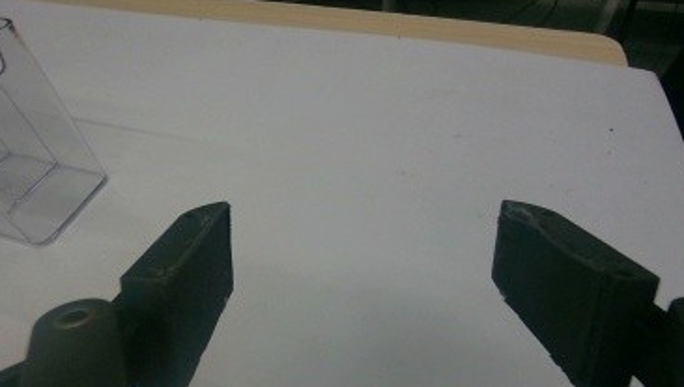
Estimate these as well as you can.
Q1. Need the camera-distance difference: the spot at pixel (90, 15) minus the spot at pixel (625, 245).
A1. 8.1 inches

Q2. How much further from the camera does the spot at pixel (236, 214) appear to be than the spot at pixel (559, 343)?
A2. 6.1 inches

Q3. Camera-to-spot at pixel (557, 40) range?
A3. 15.5 inches

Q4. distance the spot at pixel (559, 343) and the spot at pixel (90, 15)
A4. 20.0 inches

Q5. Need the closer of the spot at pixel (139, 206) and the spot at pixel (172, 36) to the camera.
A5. the spot at pixel (139, 206)

